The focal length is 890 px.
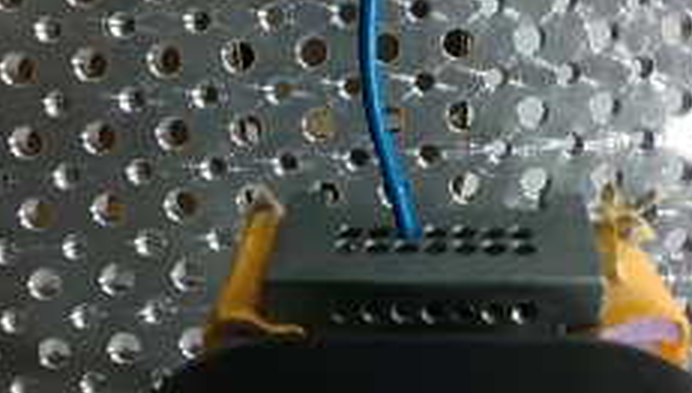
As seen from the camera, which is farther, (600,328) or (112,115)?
(112,115)

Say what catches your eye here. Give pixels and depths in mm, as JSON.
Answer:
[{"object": "black connector", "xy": [429, 283], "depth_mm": 109}]

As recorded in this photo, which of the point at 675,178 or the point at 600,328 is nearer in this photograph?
the point at 600,328

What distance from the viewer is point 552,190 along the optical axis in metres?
0.25

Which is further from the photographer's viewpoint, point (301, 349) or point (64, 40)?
point (64, 40)

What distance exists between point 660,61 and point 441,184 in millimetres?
71

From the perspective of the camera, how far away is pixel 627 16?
9.64 inches

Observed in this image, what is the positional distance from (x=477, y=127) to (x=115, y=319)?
11.8cm

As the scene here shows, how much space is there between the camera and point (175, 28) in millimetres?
254

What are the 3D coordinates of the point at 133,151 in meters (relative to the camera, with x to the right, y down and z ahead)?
(-0.059, -0.013, 0.260)

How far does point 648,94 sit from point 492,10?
0.05 metres

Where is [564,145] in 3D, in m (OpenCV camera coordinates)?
(0.062, -0.015, 0.251)

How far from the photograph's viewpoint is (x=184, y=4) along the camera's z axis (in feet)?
0.83

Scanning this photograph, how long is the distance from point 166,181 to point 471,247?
0.523 ft

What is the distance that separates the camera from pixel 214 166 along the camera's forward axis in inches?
10.25

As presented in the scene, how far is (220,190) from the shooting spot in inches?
10.22

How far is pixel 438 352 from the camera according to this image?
0.09 meters

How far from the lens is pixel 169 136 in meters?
0.26
